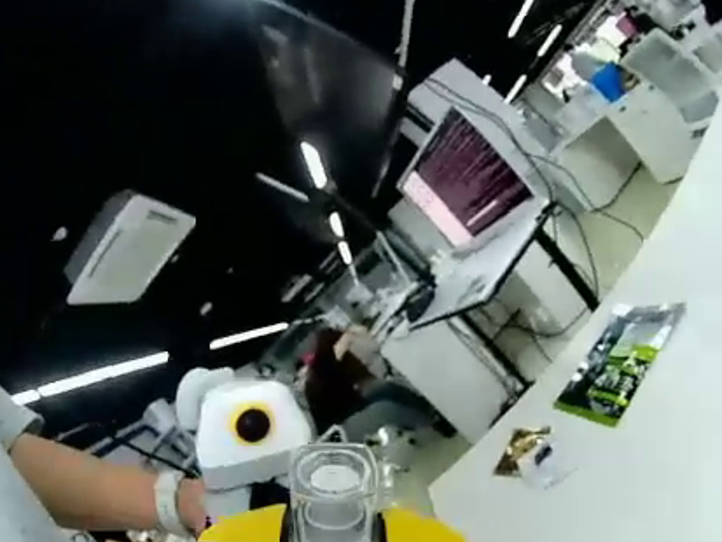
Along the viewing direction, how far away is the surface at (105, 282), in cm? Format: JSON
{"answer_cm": 234.6}
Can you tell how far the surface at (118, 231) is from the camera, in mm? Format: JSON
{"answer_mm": 2143}
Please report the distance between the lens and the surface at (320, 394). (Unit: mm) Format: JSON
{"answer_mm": 2272}
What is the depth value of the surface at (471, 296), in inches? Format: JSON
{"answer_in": 22.1}
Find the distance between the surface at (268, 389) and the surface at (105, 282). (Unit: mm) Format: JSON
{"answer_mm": 2846}
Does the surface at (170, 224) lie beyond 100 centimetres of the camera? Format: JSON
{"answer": true}
